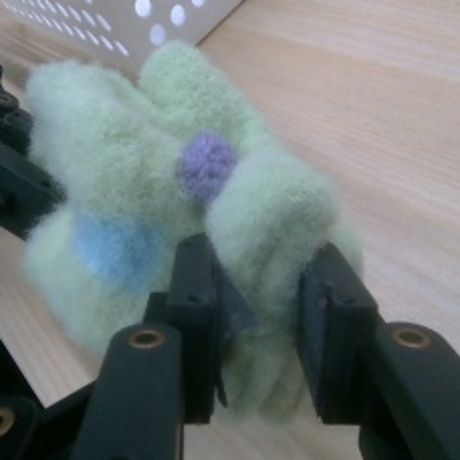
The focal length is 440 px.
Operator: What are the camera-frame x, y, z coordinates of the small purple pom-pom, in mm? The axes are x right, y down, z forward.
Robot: (-1, -16, 94)
